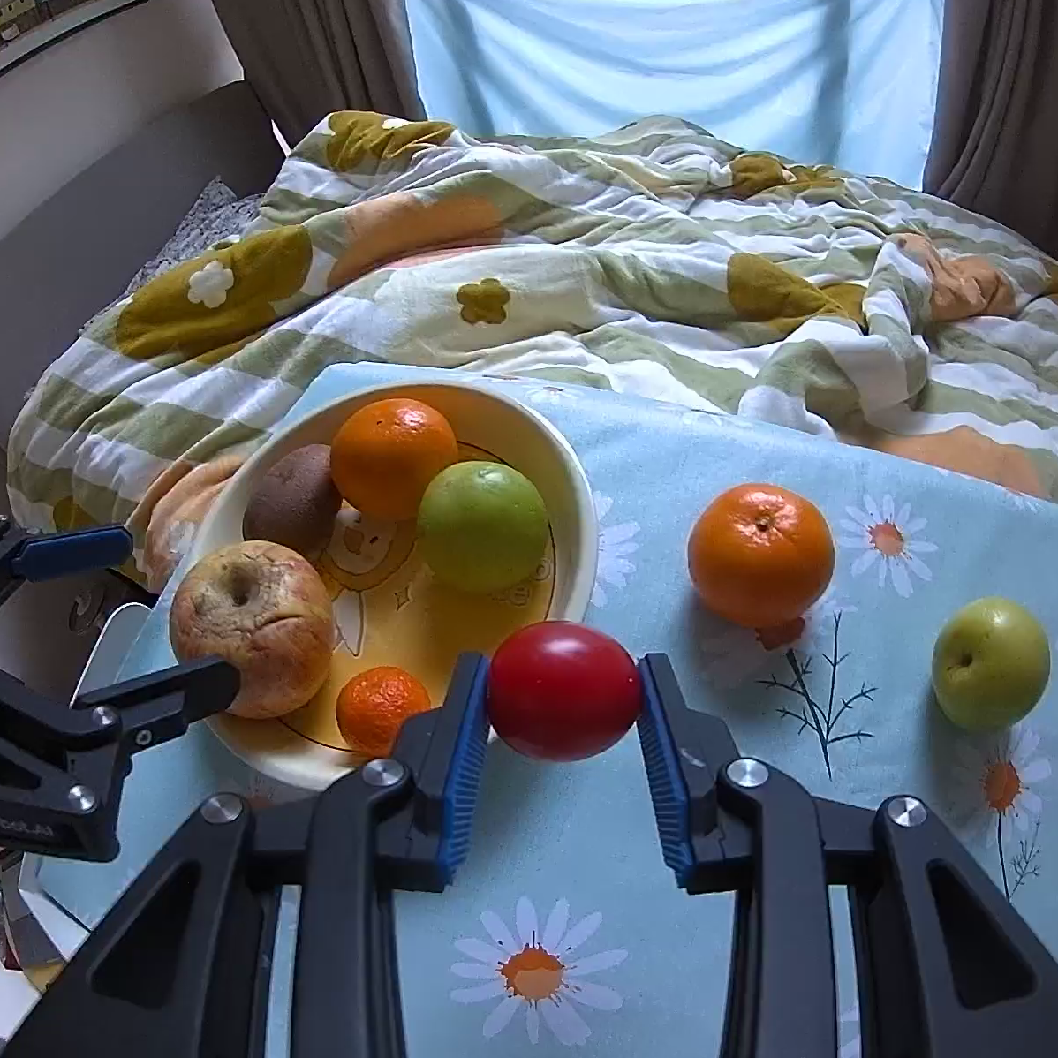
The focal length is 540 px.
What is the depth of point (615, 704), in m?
0.105
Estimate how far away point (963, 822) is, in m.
0.153
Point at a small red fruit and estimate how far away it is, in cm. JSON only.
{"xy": [564, 687], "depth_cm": 10.5}
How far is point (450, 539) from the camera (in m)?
0.200
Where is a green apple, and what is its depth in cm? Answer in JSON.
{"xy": [991, 663], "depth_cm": 14.7}
